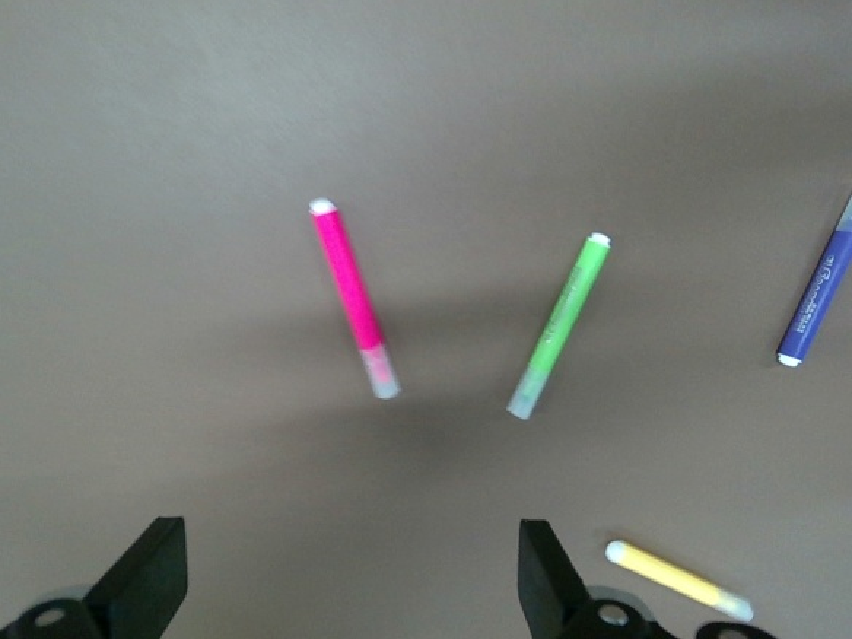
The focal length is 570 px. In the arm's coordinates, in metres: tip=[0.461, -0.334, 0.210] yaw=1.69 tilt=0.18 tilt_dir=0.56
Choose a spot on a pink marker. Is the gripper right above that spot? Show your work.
Pink marker: pixel (328, 223)
Where the gripper would land: (348, 332)
Gap right in the picture ≈ -0.010 m
Gap up in the picture ≈ 0.072 m
Picture right, in the arm's axes = (cos(yaw), sin(yaw)) = (cos(1.69), sin(1.69)) = (-0.119, 0.993)
Picture up, in the arm's axes = (-sin(yaw), cos(yaw)) = (-0.993, -0.119)
Move = gap right × picture right + gap up × picture up = -0.010 × (-0.119, 0.993) + 0.072 × (-0.993, -0.119) = (-0.070, -0.018) m
Goal = tip + move = (0.461, -0.334) + (-0.070, -0.018) = (0.391, -0.352) m
Length of the move = √((-0.070)² + (-0.018)²) = 0.072 m
Lined up (within 0.02 m)? 0.072 ≥ 0.02, so no
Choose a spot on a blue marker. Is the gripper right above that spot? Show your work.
Blue marker: pixel (820, 291)
Where the gripper would land: (348, 332)
Gap right in the picture ≈ 0.322 m
Gap up in the picture ≈ 0.018 m
Picture right, in the arm's axes = (cos(yaw), sin(yaw)) = (cos(1.69), sin(1.69)) = (-0.119, 0.993)
Picture up, in the arm's axes = (-sin(yaw), cos(yaw)) = (-0.993, -0.119)
Move = gap right × picture right + gap up × picture up = 0.322 × (-0.119, 0.993) + 0.018 × (-0.993, -0.119) = (-0.056, 0.318) m
Goal = tip + move = (0.461, -0.334) + (-0.056, 0.318) = (0.405, -0.016) m
Length of the move = √((-0.056)² + 0.318²) = 0.323 m
Lined up (within 0.02 m)? 0.323 ≥ 0.02, so no
